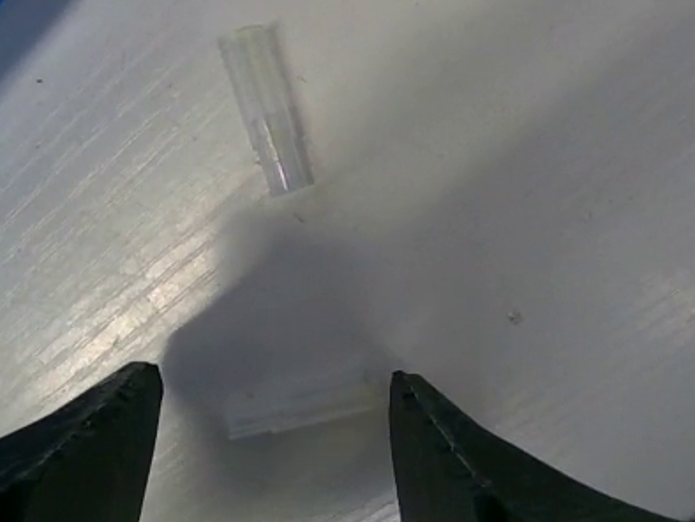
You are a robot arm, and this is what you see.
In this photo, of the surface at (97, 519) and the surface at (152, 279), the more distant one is the surface at (152, 279).
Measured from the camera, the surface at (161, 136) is 14.7 cm away.
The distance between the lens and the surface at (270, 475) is 15.6 cm.
